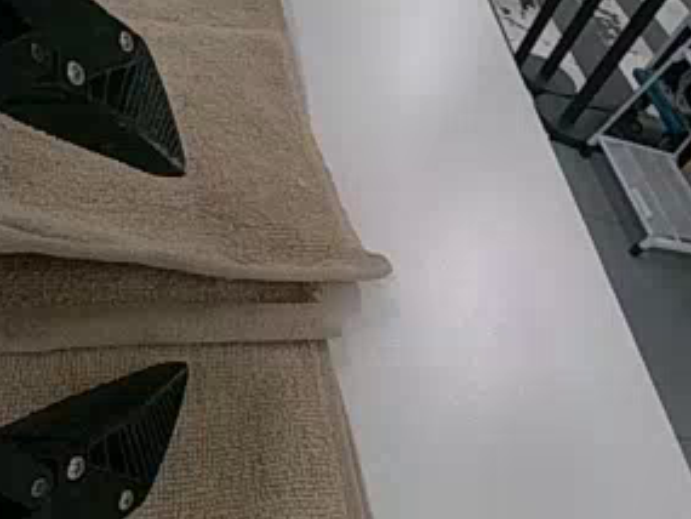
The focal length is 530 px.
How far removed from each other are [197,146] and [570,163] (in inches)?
79.35

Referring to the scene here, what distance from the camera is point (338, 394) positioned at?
0.216 metres

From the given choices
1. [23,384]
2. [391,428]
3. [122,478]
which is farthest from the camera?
[391,428]

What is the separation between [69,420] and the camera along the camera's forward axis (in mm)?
145

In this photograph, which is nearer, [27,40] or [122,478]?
[27,40]

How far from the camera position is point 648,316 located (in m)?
1.575

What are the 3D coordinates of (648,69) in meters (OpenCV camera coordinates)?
(1.437, -0.904, 2.404)

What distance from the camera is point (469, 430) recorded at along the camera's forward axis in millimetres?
225

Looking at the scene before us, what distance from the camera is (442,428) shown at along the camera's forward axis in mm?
222

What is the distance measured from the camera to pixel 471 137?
36.8cm

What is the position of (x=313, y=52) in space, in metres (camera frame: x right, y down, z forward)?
(-0.022, -0.146, 0.375)

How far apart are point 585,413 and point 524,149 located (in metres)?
0.205

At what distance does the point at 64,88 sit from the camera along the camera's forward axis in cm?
13.5

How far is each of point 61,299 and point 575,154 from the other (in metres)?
2.170

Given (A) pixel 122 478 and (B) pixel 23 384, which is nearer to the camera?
(A) pixel 122 478

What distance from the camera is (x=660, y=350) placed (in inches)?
59.03

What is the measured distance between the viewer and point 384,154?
1.072 ft

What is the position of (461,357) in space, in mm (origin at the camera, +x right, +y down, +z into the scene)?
(56, 47, 248)

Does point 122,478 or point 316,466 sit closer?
point 122,478

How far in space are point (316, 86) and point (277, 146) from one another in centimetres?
8.4

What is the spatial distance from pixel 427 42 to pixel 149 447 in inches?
15.21

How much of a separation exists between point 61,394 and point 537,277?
23.9 cm

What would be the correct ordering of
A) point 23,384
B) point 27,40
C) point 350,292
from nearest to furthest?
point 27,40 → point 23,384 → point 350,292
